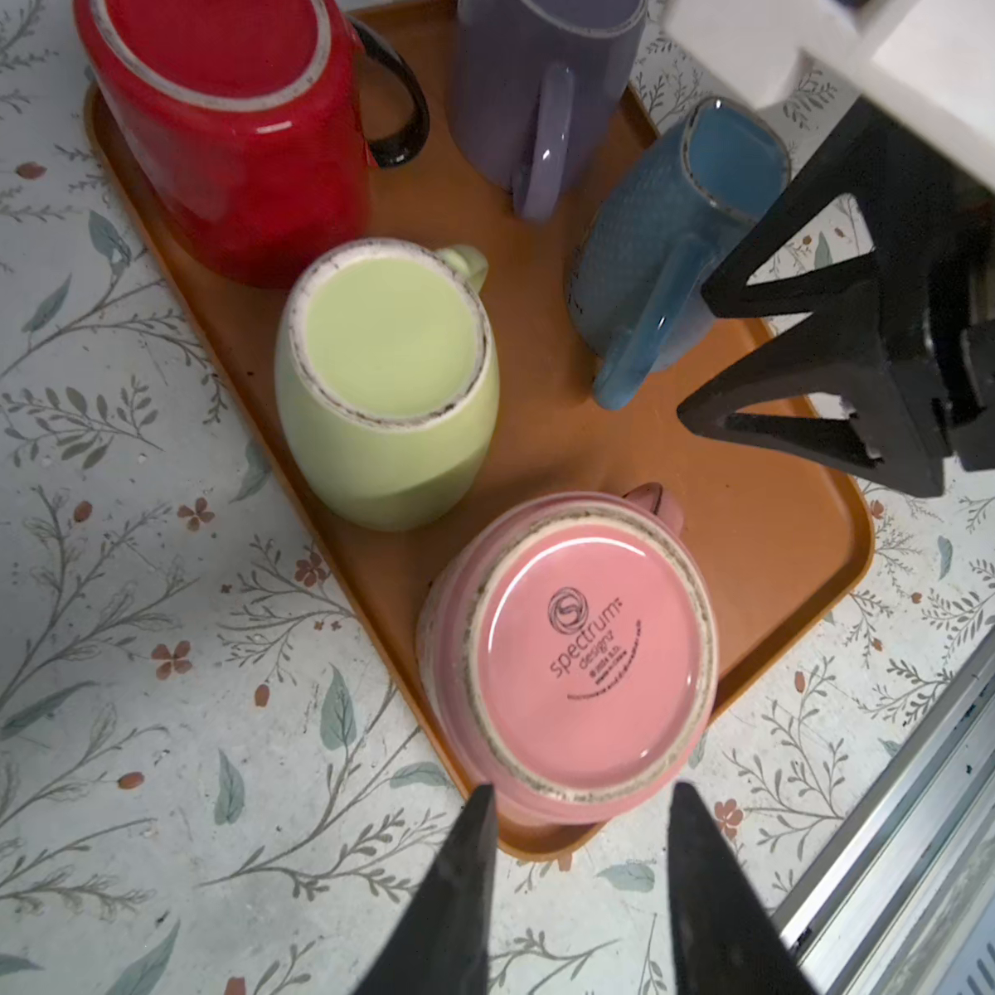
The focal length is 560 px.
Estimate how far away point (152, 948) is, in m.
0.204
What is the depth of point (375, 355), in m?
0.165
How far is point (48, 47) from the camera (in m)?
0.246
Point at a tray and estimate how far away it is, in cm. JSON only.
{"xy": [776, 516], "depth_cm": 32.4}
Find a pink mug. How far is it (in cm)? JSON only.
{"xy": [566, 640], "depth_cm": 15.7}
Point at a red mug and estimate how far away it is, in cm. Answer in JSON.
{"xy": [229, 91], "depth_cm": 18.1}
